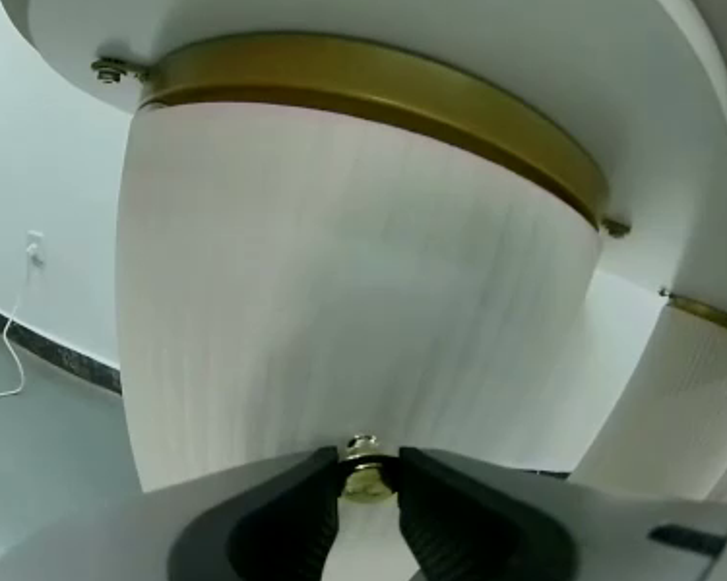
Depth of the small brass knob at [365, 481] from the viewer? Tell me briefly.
92 millimeters.
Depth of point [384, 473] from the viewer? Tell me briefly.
93 millimeters.
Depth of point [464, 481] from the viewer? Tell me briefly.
70 millimeters.
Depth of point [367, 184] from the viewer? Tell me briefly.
83 millimeters.
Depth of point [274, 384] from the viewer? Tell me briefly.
97 millimeters.
